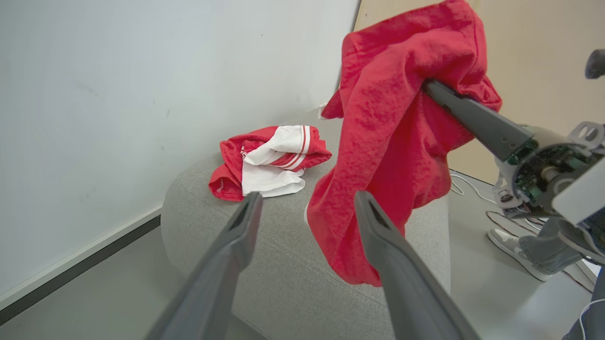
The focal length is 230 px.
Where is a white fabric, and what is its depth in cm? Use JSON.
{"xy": [272, 180], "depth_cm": 43.5}
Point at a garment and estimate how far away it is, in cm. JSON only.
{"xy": [270, 154], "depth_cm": 43.2}
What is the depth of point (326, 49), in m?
1.274
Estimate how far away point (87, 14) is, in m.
0.389
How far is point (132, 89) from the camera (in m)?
0.512
